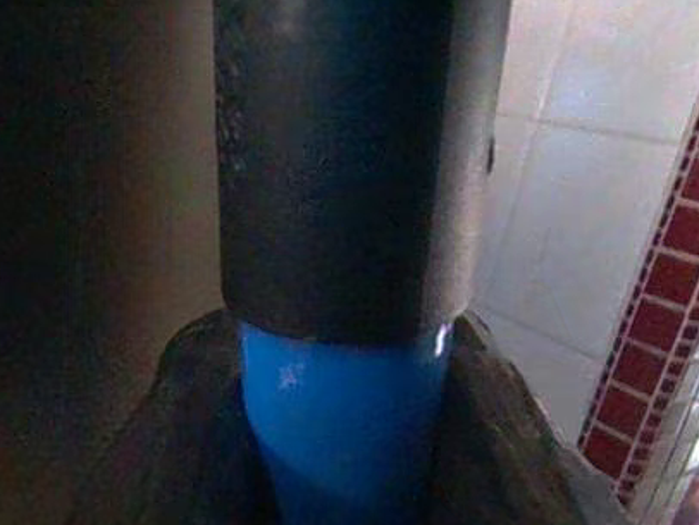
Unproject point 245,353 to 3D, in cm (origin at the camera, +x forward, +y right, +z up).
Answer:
(6.5, -1.0, -0.9)

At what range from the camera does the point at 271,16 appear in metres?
0.055

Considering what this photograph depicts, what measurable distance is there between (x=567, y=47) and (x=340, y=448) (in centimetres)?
86.3

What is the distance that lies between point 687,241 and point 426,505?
0.738 m

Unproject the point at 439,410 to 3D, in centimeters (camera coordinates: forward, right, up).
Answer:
(6.9, 0.9, -1.5)

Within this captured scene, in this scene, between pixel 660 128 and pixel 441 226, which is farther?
pixel 660 128

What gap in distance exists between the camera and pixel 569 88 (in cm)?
84.1

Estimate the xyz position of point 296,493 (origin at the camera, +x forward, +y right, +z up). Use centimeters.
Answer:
(6.5, -0.5, -2.2)

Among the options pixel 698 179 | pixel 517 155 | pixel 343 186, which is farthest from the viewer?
pixel 517 155

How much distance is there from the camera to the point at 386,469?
0.065 m

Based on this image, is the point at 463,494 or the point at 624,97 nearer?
the point at 463,494

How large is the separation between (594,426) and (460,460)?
0.774m

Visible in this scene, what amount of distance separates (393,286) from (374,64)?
18mm

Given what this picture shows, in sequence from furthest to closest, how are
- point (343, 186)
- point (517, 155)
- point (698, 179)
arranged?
point (517, 155)
point (698, 179)
point (343, 186)

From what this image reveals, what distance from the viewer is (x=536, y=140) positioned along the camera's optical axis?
2.851 feet

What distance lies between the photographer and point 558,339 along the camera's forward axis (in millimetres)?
822

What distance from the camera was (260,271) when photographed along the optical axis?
60 millimetres

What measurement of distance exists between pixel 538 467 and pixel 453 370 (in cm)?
1.2

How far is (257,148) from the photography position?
0.058 meters

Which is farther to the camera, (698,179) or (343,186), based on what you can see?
(698,179)

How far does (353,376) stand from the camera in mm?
61

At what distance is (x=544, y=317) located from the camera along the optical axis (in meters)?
0.839

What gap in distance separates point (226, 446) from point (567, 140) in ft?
2.731
